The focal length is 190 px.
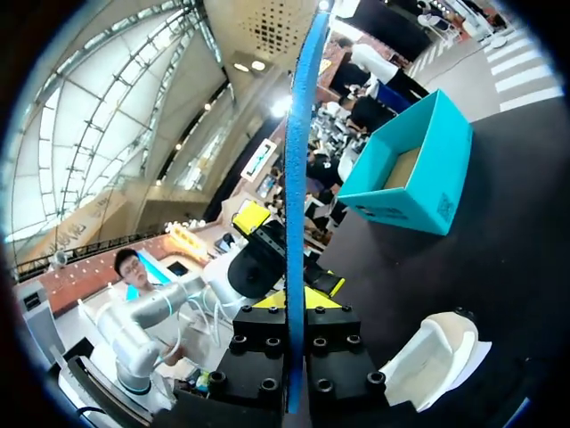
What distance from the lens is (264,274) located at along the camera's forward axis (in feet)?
0.81

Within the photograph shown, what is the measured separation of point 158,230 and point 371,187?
680.8cm

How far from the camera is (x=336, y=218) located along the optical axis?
2144 mm

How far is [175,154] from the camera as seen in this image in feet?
16.06

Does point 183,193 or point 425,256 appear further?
point 183,193

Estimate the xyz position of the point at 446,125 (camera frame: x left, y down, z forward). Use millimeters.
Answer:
(-304, -192, 255)

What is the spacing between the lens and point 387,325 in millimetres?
290

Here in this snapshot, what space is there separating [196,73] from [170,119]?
5.292 feet

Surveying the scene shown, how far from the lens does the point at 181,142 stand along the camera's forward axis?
4838 millimetres

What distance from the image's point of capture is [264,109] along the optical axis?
573.5 centimetres

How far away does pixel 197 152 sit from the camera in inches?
222.15

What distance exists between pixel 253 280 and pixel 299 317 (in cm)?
18.7

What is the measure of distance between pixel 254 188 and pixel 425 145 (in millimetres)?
6843

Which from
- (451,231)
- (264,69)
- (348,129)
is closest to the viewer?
(451,231)

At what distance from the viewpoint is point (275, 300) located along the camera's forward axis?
0.303 feet

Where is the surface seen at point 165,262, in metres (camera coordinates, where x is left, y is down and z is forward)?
(3.116, 1.015, 3.534)

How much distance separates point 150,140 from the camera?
371.7 centimetres

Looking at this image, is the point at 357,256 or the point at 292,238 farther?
the point at 357,256

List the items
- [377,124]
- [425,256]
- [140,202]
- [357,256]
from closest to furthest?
[425,256]
[357,256]
[377,124]
[140,202]

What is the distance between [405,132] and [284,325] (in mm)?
627

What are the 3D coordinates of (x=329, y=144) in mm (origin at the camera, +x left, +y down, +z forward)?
(-845, -2002, 4726)

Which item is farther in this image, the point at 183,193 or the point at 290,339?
the point at 183,193

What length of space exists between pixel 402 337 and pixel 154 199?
6749 millimetres
